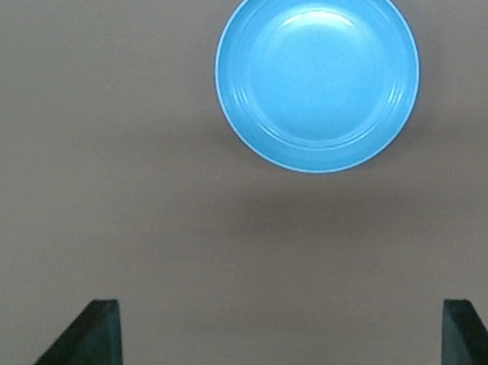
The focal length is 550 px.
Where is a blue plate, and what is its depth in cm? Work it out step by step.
Pixel: (318, 62)
Edges: (216, 71), (418, 71)
Apparent size = 418 - 216 = 202 px
Actual size ≈ 19.7 cm
Depth = focal length · actual size / apparent size = 550 · 19.7 / 202 = 53.6 cm
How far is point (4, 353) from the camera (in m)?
0.614
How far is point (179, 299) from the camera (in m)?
0.599
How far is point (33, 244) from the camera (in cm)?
59.2
